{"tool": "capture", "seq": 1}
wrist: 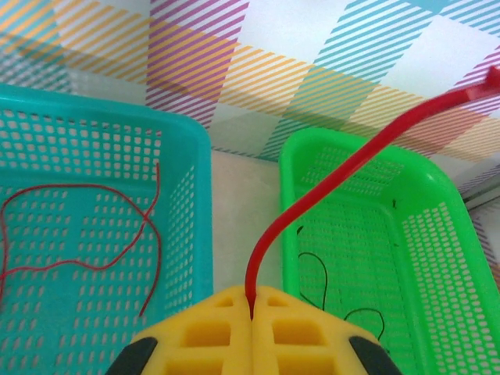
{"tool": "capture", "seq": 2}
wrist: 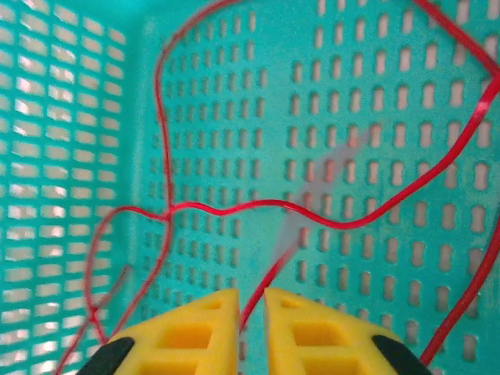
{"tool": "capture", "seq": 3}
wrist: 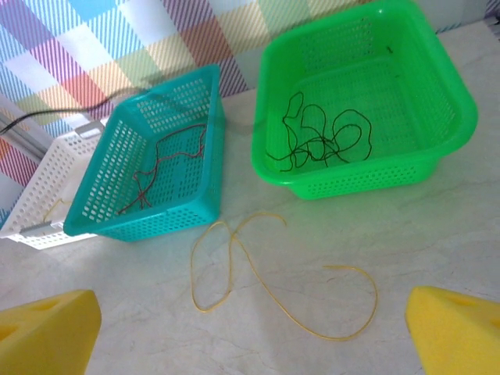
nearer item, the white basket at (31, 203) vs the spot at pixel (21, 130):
the white basket at (31, 203)
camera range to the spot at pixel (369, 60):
58.6 centimetres
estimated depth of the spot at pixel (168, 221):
47.3 centimetres
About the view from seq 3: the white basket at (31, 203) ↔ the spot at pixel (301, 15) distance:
68.7 centimetres
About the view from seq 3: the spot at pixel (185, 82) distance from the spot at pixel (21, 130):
58.6 centimetres
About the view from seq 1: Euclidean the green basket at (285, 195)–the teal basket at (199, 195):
9.4 centimetres
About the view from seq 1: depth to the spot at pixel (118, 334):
29.8 centimetres
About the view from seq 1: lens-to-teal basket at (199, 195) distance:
28.5 centimetres
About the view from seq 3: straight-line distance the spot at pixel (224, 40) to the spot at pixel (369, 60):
29.6 centimetres
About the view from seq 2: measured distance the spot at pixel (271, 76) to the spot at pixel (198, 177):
6.4 centimetres
